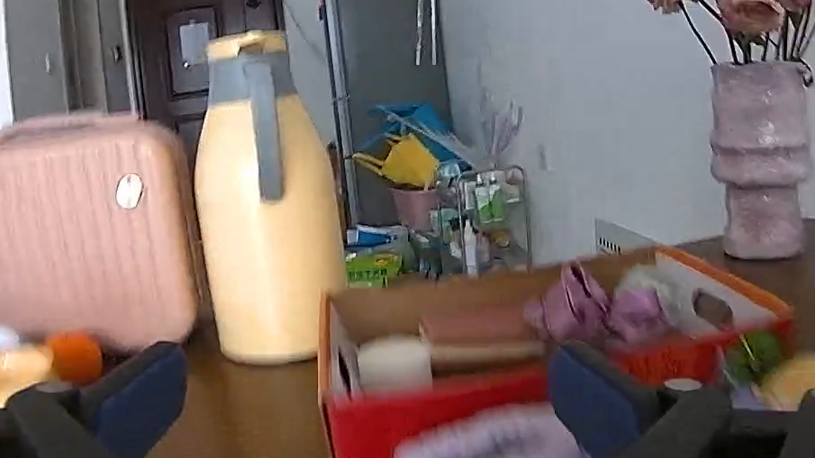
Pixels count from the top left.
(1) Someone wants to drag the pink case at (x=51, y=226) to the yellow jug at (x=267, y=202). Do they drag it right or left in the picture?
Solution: right
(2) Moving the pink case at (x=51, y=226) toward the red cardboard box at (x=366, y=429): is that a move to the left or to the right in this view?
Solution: right
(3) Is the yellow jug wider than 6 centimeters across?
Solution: yes
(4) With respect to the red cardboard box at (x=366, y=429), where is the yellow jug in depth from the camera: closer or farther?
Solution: farther
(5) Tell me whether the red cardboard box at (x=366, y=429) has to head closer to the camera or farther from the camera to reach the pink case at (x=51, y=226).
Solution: farther
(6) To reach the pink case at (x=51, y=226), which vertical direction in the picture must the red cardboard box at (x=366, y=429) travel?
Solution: up
